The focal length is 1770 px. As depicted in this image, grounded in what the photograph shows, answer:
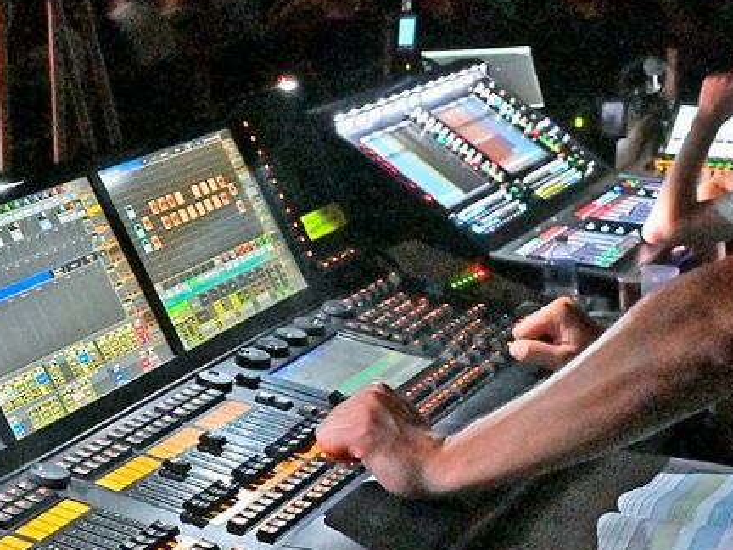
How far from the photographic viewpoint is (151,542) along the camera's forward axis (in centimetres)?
184

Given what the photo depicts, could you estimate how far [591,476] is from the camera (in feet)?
7.70

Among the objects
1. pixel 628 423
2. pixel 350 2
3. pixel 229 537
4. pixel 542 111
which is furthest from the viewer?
pixel 350 2

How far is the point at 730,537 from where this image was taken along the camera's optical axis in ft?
6.77

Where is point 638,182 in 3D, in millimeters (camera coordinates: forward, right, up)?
(3739, 571, 194)

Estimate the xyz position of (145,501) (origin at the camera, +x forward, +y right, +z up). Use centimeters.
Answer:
(195, -25, -25)

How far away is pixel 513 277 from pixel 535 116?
2.05ft

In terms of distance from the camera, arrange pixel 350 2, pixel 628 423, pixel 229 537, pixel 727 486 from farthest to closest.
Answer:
pixel 350 2
pixel 727 486
pixel 229 537
pixel 628 423

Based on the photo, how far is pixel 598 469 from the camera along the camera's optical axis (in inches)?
93.3

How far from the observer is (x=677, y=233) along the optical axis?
128 inches

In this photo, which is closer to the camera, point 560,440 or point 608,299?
point 560,440

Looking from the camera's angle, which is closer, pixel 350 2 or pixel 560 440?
pixel 560 440

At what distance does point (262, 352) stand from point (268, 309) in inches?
6.2

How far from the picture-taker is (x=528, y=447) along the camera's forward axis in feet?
5.27

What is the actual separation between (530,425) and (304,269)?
1082mm

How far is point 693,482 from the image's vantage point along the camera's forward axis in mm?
2288

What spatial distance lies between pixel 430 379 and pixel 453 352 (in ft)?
0.45

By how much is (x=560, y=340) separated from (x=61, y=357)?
625mm

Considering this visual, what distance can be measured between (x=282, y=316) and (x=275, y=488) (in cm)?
58

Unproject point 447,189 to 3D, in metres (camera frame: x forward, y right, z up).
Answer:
(3.17, 0.14, 0.15)

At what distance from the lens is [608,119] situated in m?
4.13

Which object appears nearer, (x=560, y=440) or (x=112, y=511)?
(x=560, y=440)

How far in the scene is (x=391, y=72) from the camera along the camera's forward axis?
342 cm
